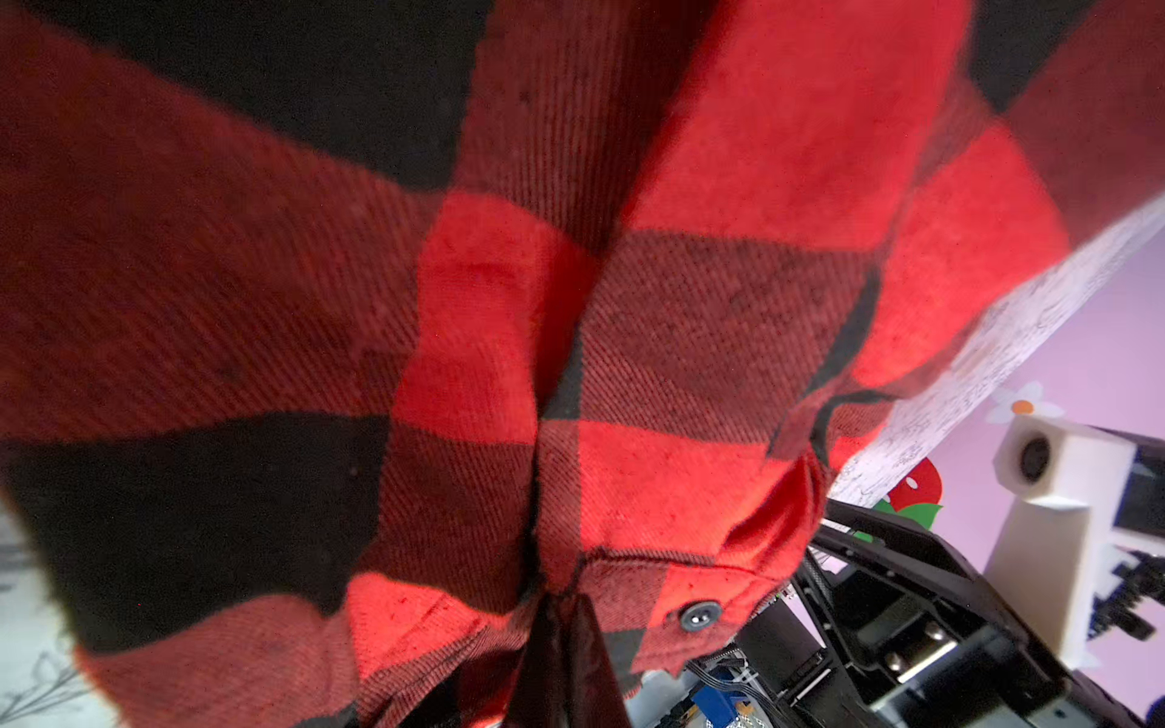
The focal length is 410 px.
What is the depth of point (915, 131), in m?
0.05
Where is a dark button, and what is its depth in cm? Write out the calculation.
Pixel: (698, 617)
Endpoints: (680, 623), (721, 607)
Size in pixels = sqrt((721 - 680)^2 + (623 - 607)^2) = 44 px
Physical size: about 1.4 cm
Depth = focal length * physical size / size in pixels = 410 * 1.4 / 44 = 13.0 cm
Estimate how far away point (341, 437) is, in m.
0.06
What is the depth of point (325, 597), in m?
0.07
